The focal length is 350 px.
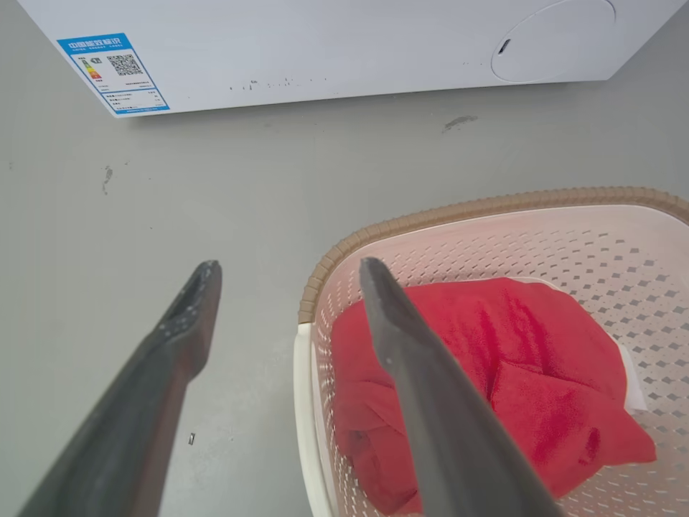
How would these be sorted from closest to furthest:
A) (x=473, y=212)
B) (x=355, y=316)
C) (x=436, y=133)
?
(x=473, y=212) < (x=355, y=316) < (x=436, y=133)

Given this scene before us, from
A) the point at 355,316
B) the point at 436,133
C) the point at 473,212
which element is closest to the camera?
the point at 473,212

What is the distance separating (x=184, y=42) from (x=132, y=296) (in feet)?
0.920

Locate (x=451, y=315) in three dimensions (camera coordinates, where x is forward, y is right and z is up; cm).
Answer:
(33.8, 9.7, -5.2)

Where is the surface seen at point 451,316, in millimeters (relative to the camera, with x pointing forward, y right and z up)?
(337, 96, -53)

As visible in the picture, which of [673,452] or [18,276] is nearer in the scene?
[673,452]

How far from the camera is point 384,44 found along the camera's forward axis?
1.164 feet

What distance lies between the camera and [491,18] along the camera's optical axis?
33.8 cm

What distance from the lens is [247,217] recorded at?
1.358ft

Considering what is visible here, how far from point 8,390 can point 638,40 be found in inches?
30.83

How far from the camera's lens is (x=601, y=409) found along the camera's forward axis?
282 mm

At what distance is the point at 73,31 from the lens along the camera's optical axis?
0.289 meters

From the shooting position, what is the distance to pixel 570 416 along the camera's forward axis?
28.6 centimetres

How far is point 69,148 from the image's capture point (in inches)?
17.11

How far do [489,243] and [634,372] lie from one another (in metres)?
0.176

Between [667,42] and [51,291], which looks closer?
[51,291]

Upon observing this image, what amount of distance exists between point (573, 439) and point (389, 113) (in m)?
0.390

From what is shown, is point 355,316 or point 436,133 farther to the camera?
point 436,133

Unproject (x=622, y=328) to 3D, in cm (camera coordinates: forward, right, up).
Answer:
(33.2, 24.3, -6.1)

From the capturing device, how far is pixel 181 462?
329 mm

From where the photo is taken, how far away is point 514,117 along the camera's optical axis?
46.7cm

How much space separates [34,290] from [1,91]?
35.6 cm

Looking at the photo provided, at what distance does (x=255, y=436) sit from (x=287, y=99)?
0.377 meters
